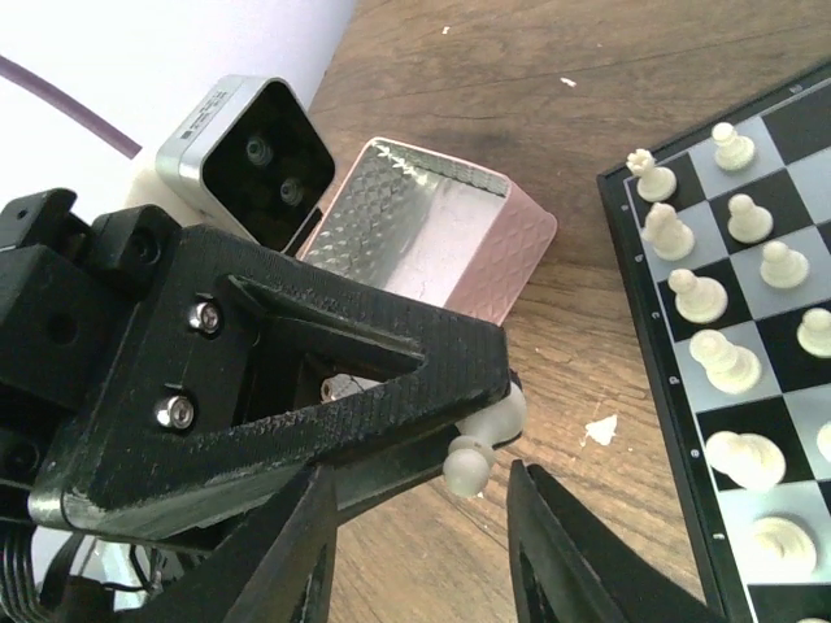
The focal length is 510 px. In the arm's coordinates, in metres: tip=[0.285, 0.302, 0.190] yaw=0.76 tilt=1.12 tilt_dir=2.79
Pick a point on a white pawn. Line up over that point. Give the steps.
White pawn: at (656, 184)
Where the gripper would land: (690, 544)
Gap right in the image ≈ 0.026 m (as if seen from straight overhead; perspective puts the point's pixel left of the landing spot)
Gap up in the image ≈ 0.160 m
Image right, in the arm's axes = (cos(yaw), sin(yaw)) = (cos(0.76), sin(0.76)) = (0.725, 0.689)
Image up, in the arm's axes = (-sin(yaw), cos(yaw)) = (-0.689, 0.725)
Move = gap right * image right + gap up * image up = 0.026 * (0.725, 0.689) + 0.160 * (-0.689, 0.725) = (-0.091, 0.134) m
Target = tip + move = (0.285, 0.302) + (-0.091, 0.134) = (0.194, 0.436) m
Distance to move = sqrt((-0.091)^2 + 0.134^2) = 0.162 m
Lined up before the move (within 0.02 m)? 0.162 >= 0.02, so no
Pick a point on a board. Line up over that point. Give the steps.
Board: at (786, 120)
Where the gripper would land: (690, 544)
Gap right in the image ≈ 0.083 m
Gap up in the image ≈ 0.168 m
Image right, in the arm's axes = (cos(yaw), sin(yaw)) = (cos(0.76), sin(0.76)) = (0.725, 0.689)
Image up, in the arm's axes = (-sin(yaw), cos(yaw)) = (-0.689, 0.725)
Move = gap right * image right + gap up * image up = 0.083 * (0.725, 0.689) + 0.168 * (-0.689, 0.725) = (-0.056, 0.179) m
Target = tip + move = (0.285, 0.302) + (-0.056, 0.179) = (0.229, 0.481) m
Distance to move = sqrt((-0.056)^2 + 0.179^2) = 0.188 m
Lined up before the move (within 0.02 m)? 0.188 >= 0.02, so no
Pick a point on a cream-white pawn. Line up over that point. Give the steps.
Cream-white pawn: at (699, 295)
Where the gripper would land: (690, 544)
Gap right in the image ≈ 0.031 m
Gap up in the image ≈ 0.092 m
Image right, in the arm's axes = (cos(yaw), sin(yaw)) = (cos(0.76), sin(0.76)) = (0.725, 0.689)
Image up, in the arm's axes = (-sin(yaw), cos(yaw)) = (-0.689, 0.725)
Move = gap right * image right + gap up * image up = 0.031 * (0.725, 0.689) + 0.092 * (-0.689, 0.725) = (-0.041, 0.088) m
Target = tip + move = (0.285, 0.302) + (-0.041, 0.088) = (0.244, 0.390) m
Distance to move = sqrt((-0.041)^2 + 0.088^2) = 0.097 m
Lined up before the move (within 0.02 m)? 0.097 >= 0.02, so no
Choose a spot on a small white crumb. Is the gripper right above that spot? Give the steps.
Small white crumb: at (601, 431)
Where the gripper would land: (690, 544)
Gap right in the image ≈ -0.034 m
Gap up in the image ≈ 0.054 m
Image right, in the arm's axes = (cos(yaw), sin(yaw)) = (cos(0.76), sin(0.76)) = (0.725, 0.689)
Image up, in the arm's axes = (-sin(yaw), cos(yaw)) = (-0.689, 0.725)
Move = gap right * image right + gap up * image up = -0.034 * (0.725, 0.689) + 0.054 * (-0.689, 0.725) = (-0.062, 0.016) m
Target = tip + move = (0.285, 0.302) + (-0.062, 0.016) = (0.223, 0.318) m
Distance to move = sqrt((-0.062)^2 + 0.016^2) = 0.064 m
Lined up (within 0.02 m)? 0.064 >= 0.02, so no
